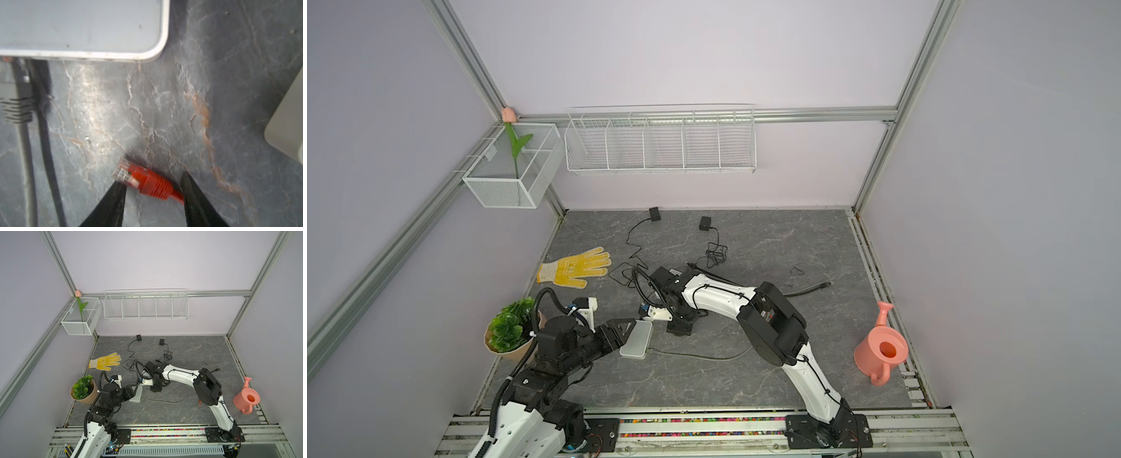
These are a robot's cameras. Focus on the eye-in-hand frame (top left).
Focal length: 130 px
| the plug at x=144, y=180 in-plane TCP correction (millimetres) | left by 5 / up by 10 |
